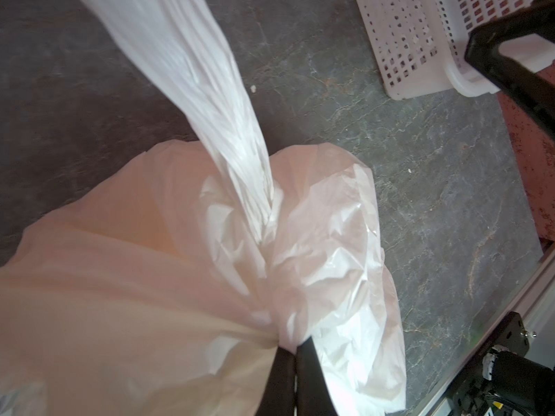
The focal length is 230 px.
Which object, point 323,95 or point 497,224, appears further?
point 497,224

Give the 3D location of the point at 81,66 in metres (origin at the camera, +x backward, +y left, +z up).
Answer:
(-0.205, 0.161, 0.109)

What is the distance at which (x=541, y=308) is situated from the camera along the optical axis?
0.410 metres

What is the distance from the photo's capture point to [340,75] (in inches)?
11.33

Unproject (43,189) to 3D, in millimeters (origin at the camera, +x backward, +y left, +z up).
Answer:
(-193, 178, 13)

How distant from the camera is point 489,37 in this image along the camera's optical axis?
0.108 m

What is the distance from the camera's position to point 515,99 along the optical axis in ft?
0.347

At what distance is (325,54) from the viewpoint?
0.283 m

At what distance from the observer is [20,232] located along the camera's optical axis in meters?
0.188

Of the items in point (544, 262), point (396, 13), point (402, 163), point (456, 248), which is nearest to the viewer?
point (396, 13)

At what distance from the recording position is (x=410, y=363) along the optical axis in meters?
0.301

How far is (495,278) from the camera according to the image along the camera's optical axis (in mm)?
372

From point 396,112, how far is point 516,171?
1.018ft

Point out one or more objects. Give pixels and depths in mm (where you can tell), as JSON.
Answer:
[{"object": "white perforated basket", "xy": [415, 54], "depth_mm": 235}, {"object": "twisted handle strap", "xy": [217, 90]}, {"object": "knot", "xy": [269, 230]}]

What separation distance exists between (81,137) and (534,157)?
2.374ft

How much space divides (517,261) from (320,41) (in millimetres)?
495

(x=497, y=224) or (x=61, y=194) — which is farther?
(x=497, y=224)

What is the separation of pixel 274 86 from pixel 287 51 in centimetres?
4.4
